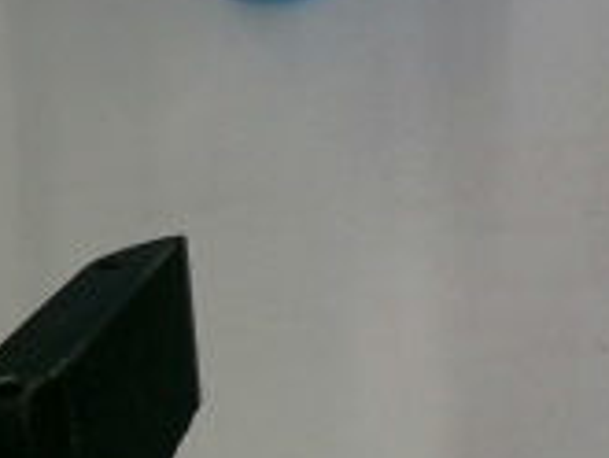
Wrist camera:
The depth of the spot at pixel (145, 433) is 0.087m.
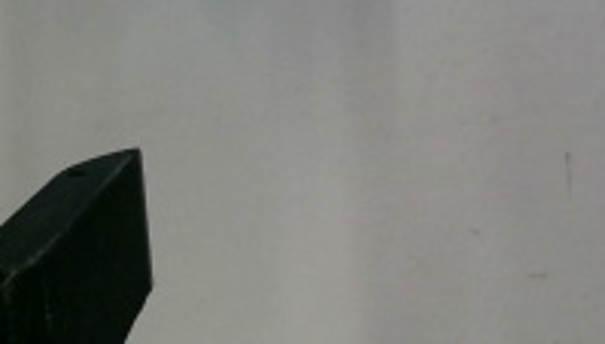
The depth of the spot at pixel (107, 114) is 0.247m.
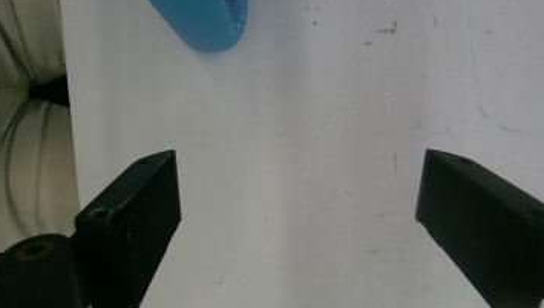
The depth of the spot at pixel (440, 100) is 0.240m.
